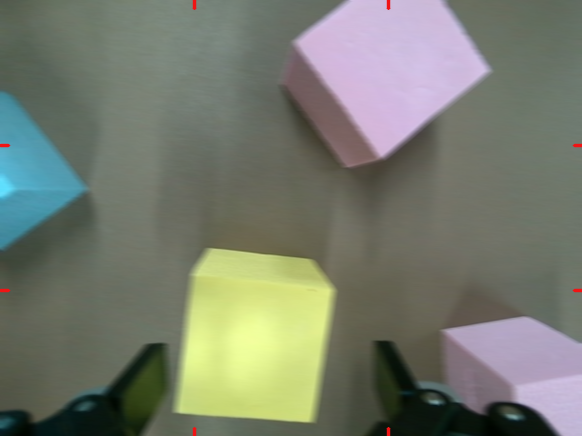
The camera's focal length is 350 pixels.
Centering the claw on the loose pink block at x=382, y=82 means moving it 0.05 m right and 0.12 m up.
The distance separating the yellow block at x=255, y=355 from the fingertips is 0.02 m.
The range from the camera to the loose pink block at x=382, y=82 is 0.14 m.
